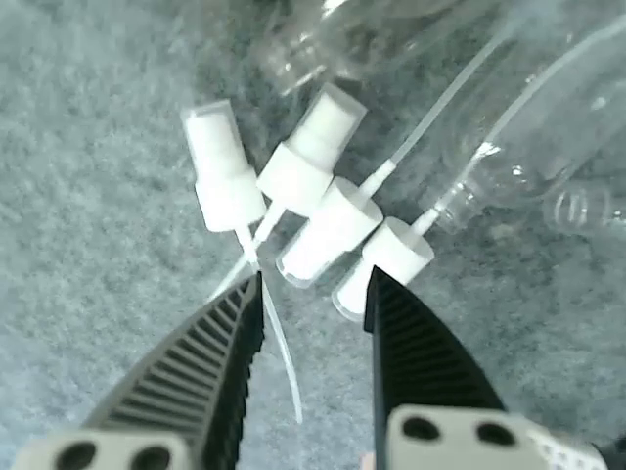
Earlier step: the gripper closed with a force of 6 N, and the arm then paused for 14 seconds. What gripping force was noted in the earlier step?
The gripping force noted was 6 N.

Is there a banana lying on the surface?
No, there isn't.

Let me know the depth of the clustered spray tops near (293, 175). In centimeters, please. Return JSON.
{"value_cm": 14.8}

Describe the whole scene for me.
A black two-fingered gripper reaches in from the bottom over a mottled grey surface. Four white spray tops with thin tubes lie close together near the middle. Several clear, empty-looking bottles lie toward the top and right.

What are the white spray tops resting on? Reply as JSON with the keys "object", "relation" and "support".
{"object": "white spray tops", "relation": "on", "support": "mottled grey surface"}

